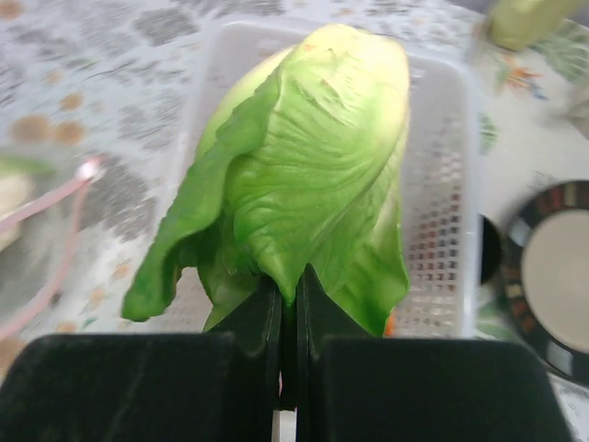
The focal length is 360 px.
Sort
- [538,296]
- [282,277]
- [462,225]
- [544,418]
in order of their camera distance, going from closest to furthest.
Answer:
[544,418] < [282,277] < [462,225] < [538,296]

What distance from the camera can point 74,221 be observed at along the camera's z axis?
381 mm

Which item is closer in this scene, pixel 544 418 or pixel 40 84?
pixel 544 418

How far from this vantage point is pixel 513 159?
1.435ft

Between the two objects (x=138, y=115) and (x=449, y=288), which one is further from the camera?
(x=138, y=115)

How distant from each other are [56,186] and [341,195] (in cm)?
37.7

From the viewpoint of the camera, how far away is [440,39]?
1.552ft

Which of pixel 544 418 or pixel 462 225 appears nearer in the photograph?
pixel 544 418

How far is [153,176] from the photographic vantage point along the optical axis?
39.9 centimetres

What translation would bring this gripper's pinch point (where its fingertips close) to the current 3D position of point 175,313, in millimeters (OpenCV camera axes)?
(-118, 69, 209)

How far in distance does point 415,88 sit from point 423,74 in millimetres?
19

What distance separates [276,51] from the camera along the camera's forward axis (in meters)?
0.348

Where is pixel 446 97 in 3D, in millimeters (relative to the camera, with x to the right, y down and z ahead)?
(151, -127, 357)

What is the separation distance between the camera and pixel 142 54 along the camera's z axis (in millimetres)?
428

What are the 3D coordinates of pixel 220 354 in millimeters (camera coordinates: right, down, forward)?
(-7, 13, 36)

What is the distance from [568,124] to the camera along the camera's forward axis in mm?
456

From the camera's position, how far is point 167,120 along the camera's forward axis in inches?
16.30

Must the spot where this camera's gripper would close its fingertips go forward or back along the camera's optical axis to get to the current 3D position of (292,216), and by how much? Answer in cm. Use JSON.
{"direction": "back", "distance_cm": 2.8}

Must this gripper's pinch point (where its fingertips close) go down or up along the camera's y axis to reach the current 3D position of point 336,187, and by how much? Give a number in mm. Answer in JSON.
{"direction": "up", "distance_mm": 32}

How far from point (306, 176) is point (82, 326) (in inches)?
13.46

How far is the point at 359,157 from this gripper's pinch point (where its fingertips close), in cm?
5.3

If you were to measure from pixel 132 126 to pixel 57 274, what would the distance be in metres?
0.178

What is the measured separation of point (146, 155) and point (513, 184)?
43.0 centimetres

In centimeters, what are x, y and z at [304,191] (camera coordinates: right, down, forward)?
(0.3, -1.2, 12.4)

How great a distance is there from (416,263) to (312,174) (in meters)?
0.275

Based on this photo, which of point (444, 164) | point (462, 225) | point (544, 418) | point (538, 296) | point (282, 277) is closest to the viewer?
point (544, 418)

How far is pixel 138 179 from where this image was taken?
397 millimetres
